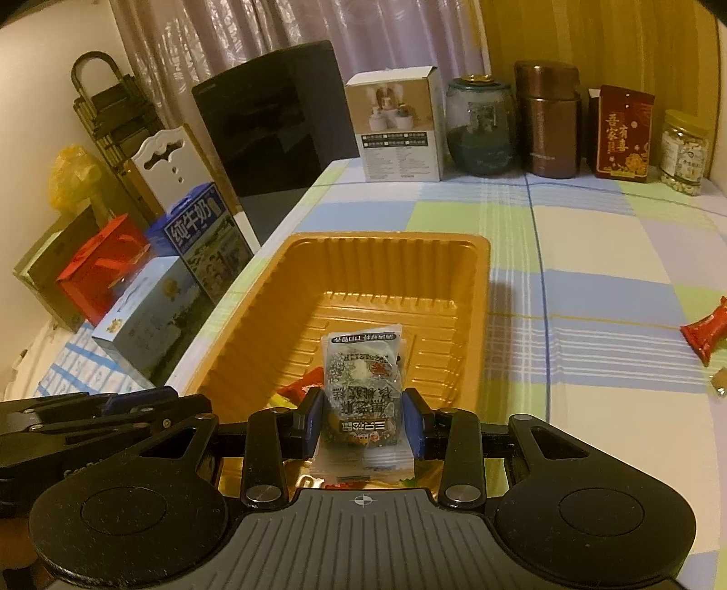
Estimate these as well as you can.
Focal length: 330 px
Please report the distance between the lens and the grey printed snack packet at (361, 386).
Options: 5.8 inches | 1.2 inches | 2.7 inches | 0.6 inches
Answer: 5.8 inches
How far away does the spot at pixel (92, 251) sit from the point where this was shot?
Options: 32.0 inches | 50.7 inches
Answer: 32.0 inches
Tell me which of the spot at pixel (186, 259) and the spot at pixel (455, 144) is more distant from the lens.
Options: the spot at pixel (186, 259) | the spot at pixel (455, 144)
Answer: the spot at pixel (186, 259)
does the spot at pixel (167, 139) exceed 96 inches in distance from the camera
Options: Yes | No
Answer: No
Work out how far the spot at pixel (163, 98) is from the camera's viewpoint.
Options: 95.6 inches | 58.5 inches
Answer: 58.5 inches
